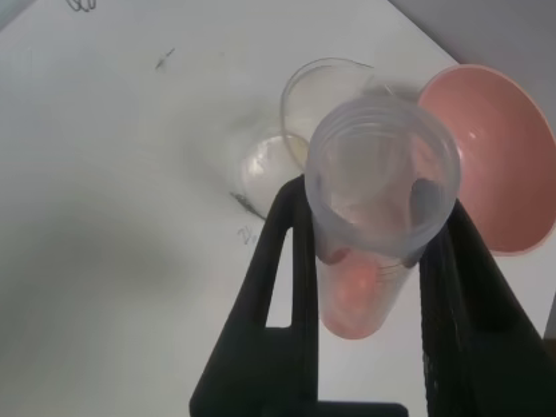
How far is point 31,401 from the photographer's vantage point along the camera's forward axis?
253 millimetres

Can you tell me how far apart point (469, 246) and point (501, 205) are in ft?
0.995

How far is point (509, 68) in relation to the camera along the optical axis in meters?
0.392

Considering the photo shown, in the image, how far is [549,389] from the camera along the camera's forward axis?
6.3 centimetres

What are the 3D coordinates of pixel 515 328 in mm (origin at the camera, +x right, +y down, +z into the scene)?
(43, 22, 74)

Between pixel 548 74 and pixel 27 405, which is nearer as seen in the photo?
pixel 27 405

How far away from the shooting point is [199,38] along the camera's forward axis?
33.2 centimetres

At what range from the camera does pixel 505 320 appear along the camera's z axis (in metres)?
0.077

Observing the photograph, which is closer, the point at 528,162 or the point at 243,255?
the point at 243,255

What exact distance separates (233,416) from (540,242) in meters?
0.308

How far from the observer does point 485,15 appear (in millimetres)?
361

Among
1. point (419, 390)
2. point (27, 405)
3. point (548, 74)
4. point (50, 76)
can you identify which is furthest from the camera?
point (548, 74)

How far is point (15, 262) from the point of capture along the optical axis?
265 mm

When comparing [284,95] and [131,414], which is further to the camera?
[284,95]

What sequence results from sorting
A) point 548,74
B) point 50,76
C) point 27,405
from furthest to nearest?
1. point 548,74
2. point 50,76
3. point 27,405

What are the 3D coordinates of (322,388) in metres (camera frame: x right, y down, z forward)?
(0.032, 0.127, 0.303)

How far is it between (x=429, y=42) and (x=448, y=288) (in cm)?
38.6

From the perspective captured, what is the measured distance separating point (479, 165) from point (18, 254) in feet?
1.146

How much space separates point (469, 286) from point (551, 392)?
2.6 centimetres

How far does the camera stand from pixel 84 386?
262mm

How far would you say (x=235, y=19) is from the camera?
0.345 meters

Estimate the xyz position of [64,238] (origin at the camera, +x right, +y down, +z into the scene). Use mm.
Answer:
(-126, 18, 276)

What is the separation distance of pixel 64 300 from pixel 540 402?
0.265 m
